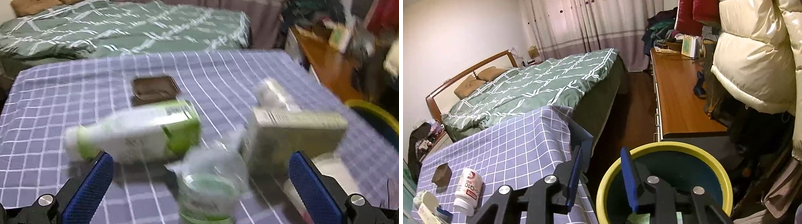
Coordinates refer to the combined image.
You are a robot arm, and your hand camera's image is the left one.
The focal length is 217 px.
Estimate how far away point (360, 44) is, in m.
1.392
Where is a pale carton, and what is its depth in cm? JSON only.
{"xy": [295, 135], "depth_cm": 20.8}
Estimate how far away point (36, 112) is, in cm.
28.0
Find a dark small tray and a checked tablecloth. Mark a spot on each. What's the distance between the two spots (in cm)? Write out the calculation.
Dark small tray: at (156, 87), depth ≈ 34.9 cm
Checked tablecloth: at (67, 96), depth ≈ 32.5 cm
Gap across the image ≈ 15.8 cm
Depth gap = 34.9 - 32.5 = 2.4 cm
Distance = √(gap across the image² + depth gap²) = √(15.8² + 2.4²) = 16.0 cm
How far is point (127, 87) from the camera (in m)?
0.366
